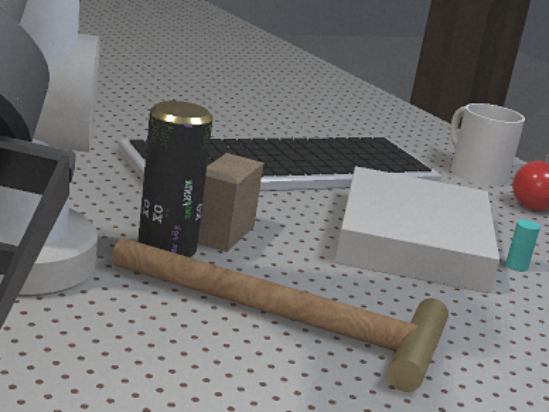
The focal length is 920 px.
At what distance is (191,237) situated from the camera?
2.635 feet

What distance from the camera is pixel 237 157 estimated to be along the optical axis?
0.878m

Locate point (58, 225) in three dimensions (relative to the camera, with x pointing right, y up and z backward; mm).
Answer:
(-172, -16, -735)

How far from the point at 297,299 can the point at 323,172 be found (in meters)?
0.322

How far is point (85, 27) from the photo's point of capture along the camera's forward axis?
5.136 feet

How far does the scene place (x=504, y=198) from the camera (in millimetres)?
1085

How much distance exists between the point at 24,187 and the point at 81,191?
0.659 m

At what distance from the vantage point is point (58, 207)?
27.0 centimetres

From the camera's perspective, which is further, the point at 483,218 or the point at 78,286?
the point at 483,218

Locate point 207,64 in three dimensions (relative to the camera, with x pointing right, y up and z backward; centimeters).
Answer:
(-10.6, 22.4, -145.9)

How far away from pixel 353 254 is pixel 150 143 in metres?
0.216

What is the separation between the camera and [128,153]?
1.010m

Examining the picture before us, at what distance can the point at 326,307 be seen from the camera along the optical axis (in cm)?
72.3

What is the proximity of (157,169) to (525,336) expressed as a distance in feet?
1.125

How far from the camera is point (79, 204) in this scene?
2.930 feet
